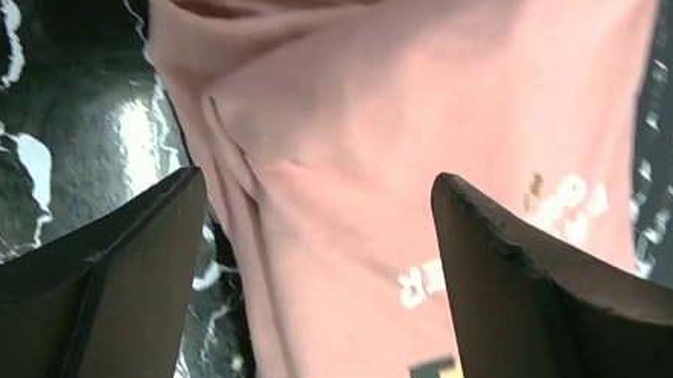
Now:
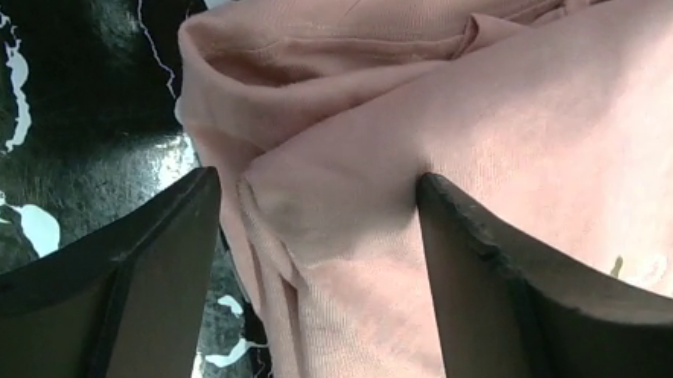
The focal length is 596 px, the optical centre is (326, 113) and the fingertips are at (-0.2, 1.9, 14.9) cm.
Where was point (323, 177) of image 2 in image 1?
[267, 88]
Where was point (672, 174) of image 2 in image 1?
[580, 104]
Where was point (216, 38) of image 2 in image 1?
out of view
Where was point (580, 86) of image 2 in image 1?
[489, 22]
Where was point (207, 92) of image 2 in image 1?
[171, 28]
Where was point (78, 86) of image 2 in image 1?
[62, 29]
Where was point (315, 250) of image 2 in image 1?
[270, 155]
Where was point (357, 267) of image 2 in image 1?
[307, 173]
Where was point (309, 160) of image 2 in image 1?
[261, 77]
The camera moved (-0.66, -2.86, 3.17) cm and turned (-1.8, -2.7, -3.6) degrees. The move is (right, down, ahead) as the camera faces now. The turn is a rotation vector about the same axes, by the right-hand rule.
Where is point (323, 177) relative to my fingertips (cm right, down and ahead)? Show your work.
In image 1: (267, 88)
Lens distortion: small
With the camera's turn undone = (267, 88) rotated by (1.8, 2.7, 3.6) degrees = (297, 67)
Shift in y = 67 - 177 = -110 px
Pixels from centre = 67 - 113 = -46 px
Depth = (focal length * move down - pixels from centre * move ahead) / shift = (596 * (-2.86) - (-46) * 3.17) / (-110) = (-1704.56 - (-145.82)) / (-110) = -1558.74 / (-110) = 14.2 cm
Right of the camera = (x - centre x) * depth / focal length = (323 - 326) * 14.2 / 596 = -0.1 cm
Down from the camera = (y - centre y) * depth / focal length = (177 - 113) * 14.2 / 596 = 1.5 cm
Offset = (right, down, depth) - fingertips = (-0.1, 1.5, 14.2) - (-0.2, 1.9, 14.9) = (0.1, -0.4, -0.7) cm
Would the fingertips close on that exact spot? yes
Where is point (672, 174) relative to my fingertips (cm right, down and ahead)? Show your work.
In image 1: (580, 104)
Lens distortion: small
With the camera's turn undone = (580, 104) rotated by (1.8, 2.7, 3.6) degrees = (615, 102)
Shift in y = 102 - 174 = -72 px
Pixels from centre = 102 - 113 = -11 px
Depth = (focal length * move down - pixels from centre * move ahead) / shift = (596 * (-2.86) - (-11) * 3.17) / (-72) = (-1704.56 - (-34.87)) / (-72) = -1669.69 / (-72) = 23.2 cm
Right of the camera = (x - centre x) * depth / focal length = (672 - 326) * 23.2 / 596 = 13.5 cm
Down from the camera = (y - centre y) * depth / focal length = (174 - 113) * 23.2 / 596 = 2.4 cm
Offset = (right, down, depth) - fingertips = (13.5, 2.4, 23.2) - (-0.2, 1.9, 14.9) = (13.7, 0.5, 8.3) cm
Would the fingertips close on that exact spot? no
